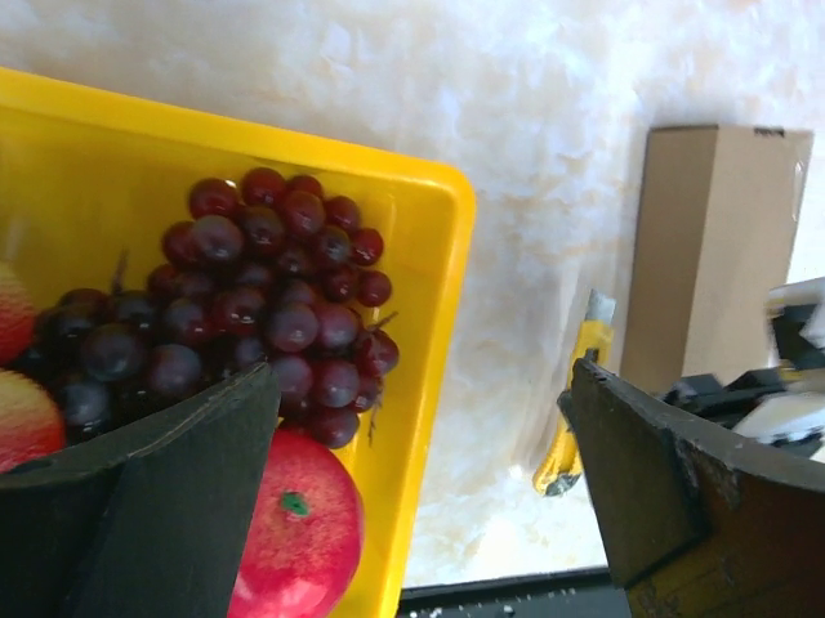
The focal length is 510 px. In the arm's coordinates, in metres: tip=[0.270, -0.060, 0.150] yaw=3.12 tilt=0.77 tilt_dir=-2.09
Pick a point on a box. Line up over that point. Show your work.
Box: pixel (723, 186)
Spot straight below the gripper: (352, 321)
Error right in the image ≈ 0.234 m
Error up in the image ≈ 0.058 m
Image right, in the arm's axes = (cos(yaw), sin(yaw)) = (cos(3.12), sin(3.12)) = (-1.000, 0.022)
Image up, in the arm's axes = (-sin(yaw), cos(yaw)) = (-0.022, -1.000)
Move = error right × image right + error up × image up = 0.234 × (-1.000, 0.022) + 0.058 × (-0.022, -1.000) = (-0.235, -0.053) m
Goal = tip + move = (0.270, -0.060) + (-0.235, -0.053) = (0.035, -0.113) m
Distance to move = √((-0.235)² + (-0.053)²) = 0.241 m
Already lined up (within 0.02 m)? 0.241 ≥ 0.02, so no
